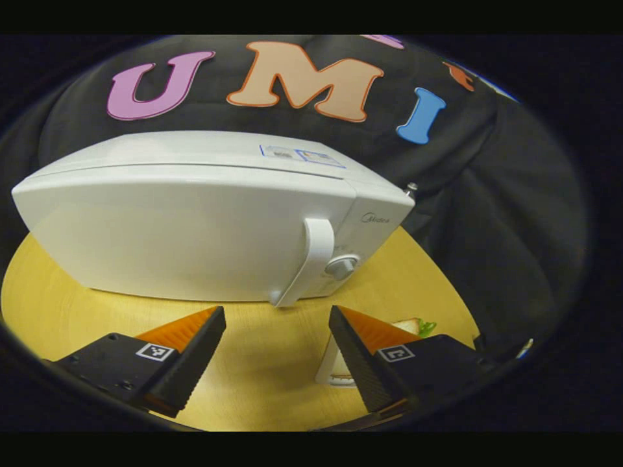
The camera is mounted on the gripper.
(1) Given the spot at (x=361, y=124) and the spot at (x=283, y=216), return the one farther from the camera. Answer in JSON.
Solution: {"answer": "spot at (x=361, y=124)"}
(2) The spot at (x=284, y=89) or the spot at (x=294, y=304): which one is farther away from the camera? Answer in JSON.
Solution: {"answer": "spot at (x=284, y=89)"}
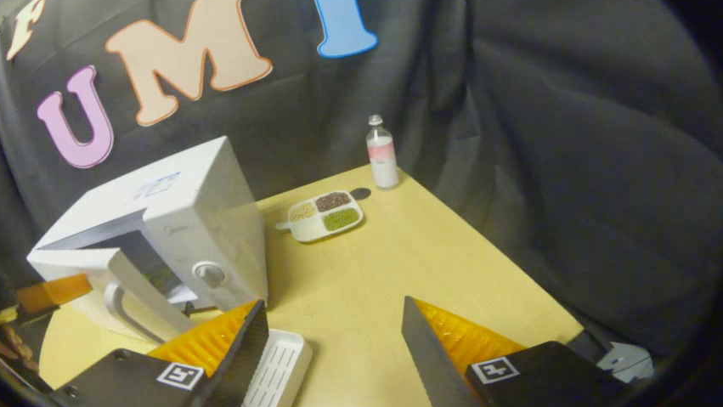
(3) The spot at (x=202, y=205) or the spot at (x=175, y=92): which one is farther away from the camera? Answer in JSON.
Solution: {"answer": "spot at (x=175, y=92)"}
